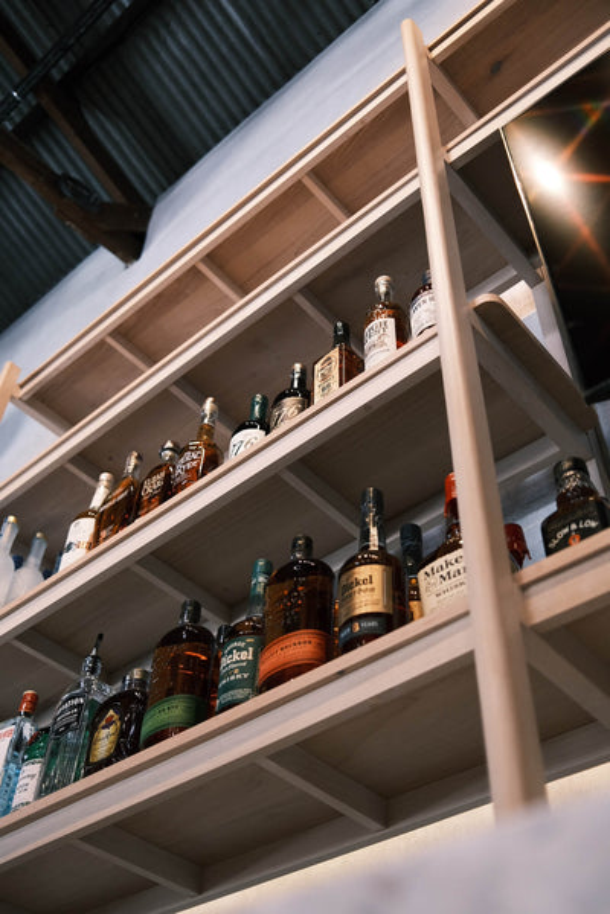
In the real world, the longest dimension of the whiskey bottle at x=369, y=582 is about 0.3 m.
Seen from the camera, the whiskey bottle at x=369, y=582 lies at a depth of 2.4 m.
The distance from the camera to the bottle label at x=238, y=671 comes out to 2.5 m.
